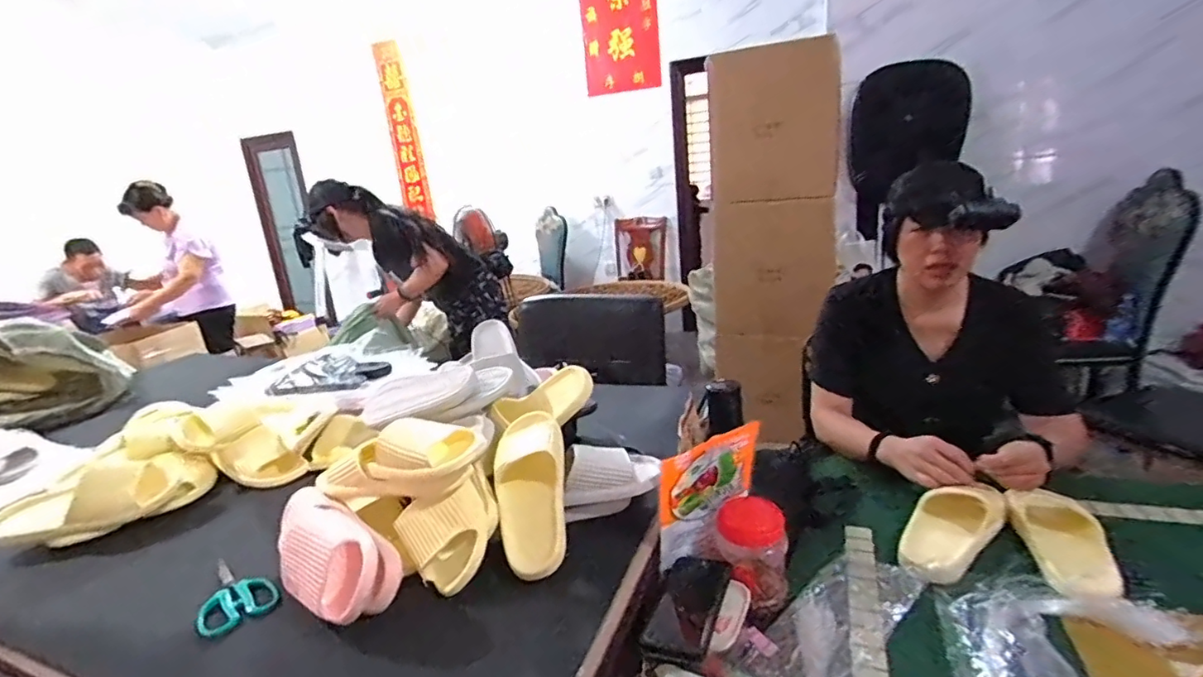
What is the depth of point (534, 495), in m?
0.72
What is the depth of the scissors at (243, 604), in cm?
71.9
